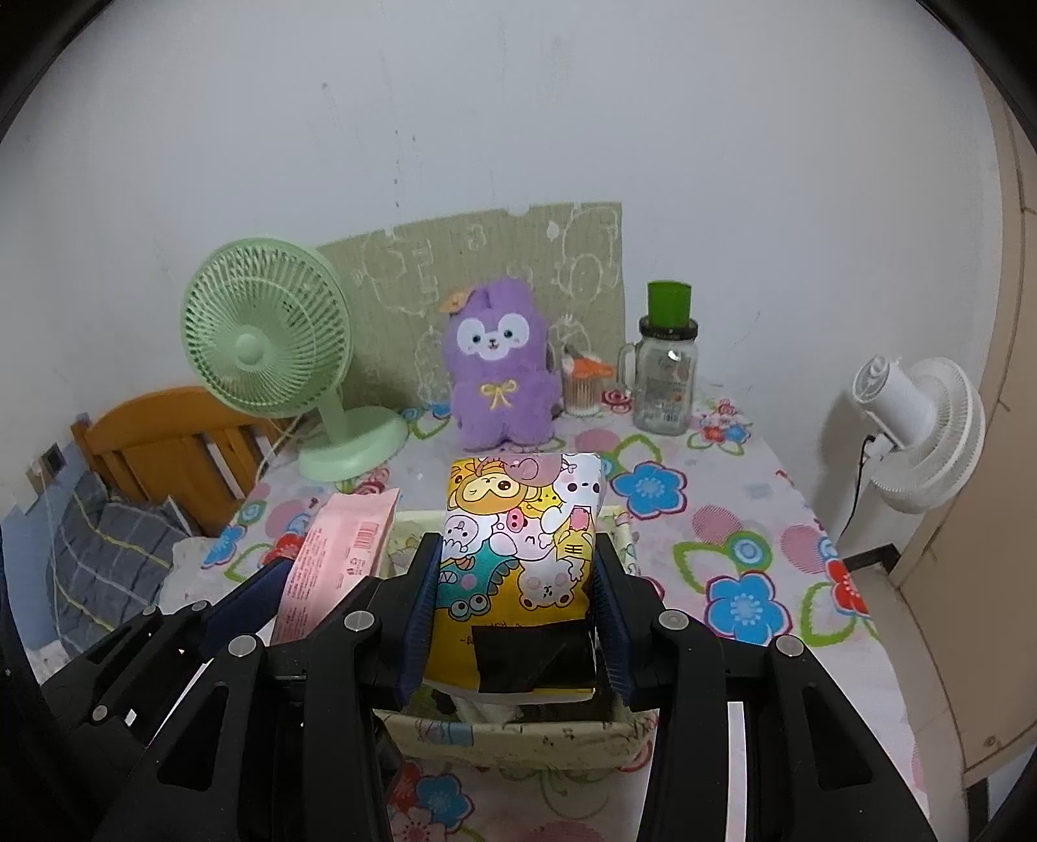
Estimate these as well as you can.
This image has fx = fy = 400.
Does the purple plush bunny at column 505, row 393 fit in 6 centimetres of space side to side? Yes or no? No
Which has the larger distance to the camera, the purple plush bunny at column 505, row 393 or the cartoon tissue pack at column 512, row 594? purple plush bunny
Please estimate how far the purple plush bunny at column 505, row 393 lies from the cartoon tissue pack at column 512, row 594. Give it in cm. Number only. 39.3
